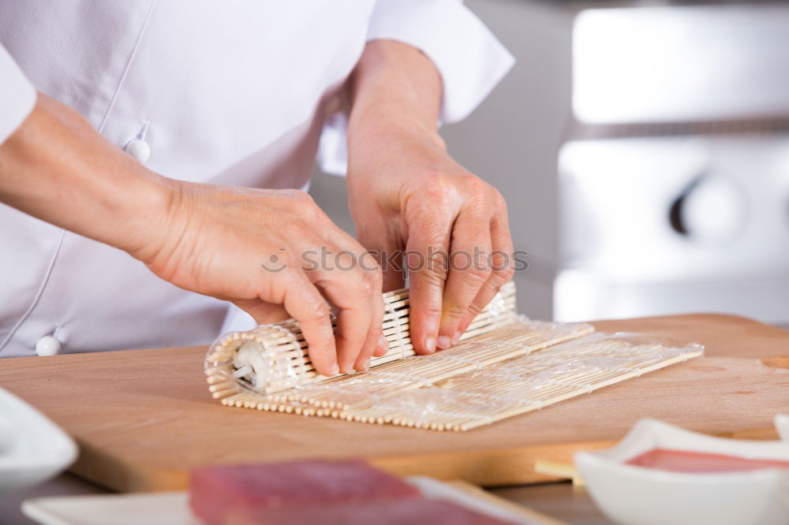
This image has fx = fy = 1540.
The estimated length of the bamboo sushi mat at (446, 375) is 29.0 cm.
